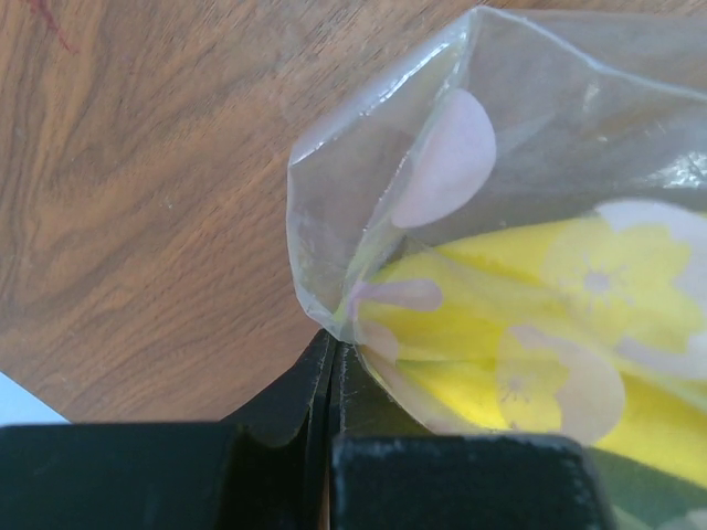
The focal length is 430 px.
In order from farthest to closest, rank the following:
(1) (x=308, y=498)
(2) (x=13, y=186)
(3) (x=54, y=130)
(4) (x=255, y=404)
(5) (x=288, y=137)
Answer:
(2) (x=13, y=186) > (3) (x=54, y=130) > (5) (x=288, y=137) > (4) (x=255, y=404) > (1) (x=308, y=498)

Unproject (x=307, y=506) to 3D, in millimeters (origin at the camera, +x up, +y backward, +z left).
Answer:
(-34, -61, 8)

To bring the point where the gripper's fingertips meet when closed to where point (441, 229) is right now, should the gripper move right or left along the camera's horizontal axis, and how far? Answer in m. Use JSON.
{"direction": "right", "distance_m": 0.034}

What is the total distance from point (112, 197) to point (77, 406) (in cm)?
17.6

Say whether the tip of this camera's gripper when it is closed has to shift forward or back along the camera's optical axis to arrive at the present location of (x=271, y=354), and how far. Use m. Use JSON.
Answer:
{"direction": "forward", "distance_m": 0.046}

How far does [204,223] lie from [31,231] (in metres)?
0.091

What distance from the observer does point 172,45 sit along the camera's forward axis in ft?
0.417

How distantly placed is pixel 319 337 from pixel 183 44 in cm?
9.7

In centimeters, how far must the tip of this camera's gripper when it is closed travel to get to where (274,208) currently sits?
5.0

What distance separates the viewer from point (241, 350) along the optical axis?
7.80 inches

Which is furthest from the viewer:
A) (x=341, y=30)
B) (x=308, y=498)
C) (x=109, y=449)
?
(x=341, y=30)

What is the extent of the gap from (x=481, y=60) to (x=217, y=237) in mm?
110

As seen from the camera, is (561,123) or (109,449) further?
(561,123)

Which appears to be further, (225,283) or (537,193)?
(225,283)

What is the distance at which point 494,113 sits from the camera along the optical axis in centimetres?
11.9

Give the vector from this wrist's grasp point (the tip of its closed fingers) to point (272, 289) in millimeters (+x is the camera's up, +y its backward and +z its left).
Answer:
(16, -24, 27)

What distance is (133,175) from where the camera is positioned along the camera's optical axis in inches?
6.20

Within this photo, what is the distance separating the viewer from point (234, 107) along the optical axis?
13.3 cm

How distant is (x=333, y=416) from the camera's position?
7.8 cm

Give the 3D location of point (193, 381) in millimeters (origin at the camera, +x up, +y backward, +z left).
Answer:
(-58, -222, 86)

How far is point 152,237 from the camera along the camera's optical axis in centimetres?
17.3

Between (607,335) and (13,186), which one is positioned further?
(13,186)

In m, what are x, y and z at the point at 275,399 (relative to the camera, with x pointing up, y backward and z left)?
(-0.026, -0.087, 0.017)

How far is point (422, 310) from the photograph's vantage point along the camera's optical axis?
0.487ft

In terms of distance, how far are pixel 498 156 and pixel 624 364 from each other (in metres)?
0.084

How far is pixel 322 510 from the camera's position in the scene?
0.068m
